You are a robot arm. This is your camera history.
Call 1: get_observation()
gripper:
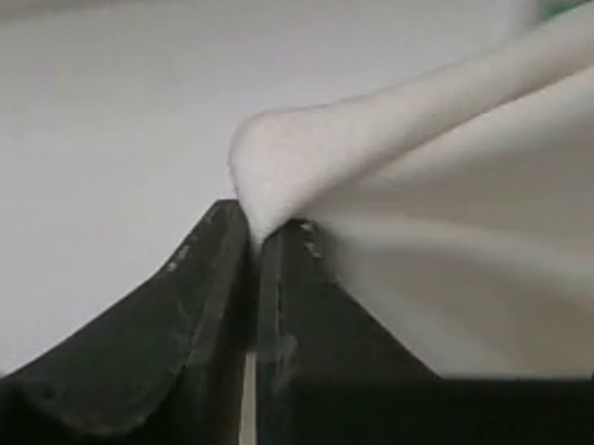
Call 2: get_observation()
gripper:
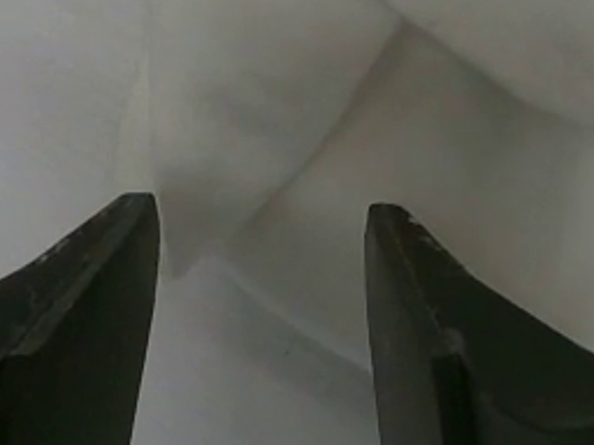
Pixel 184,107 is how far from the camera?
approximately 168mm
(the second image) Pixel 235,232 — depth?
approximately 187mm
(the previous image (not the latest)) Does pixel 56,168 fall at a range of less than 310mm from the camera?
no
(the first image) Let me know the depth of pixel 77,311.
approximately 589mm
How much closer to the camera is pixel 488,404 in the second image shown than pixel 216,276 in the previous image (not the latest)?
40mm
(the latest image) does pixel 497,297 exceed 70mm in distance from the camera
yes
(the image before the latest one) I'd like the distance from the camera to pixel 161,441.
approximately 65mm
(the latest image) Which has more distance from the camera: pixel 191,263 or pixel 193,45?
pixel 191,263
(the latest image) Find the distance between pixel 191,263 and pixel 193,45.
approximately 50mm
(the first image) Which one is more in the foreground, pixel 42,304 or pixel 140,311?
pixel 140,311
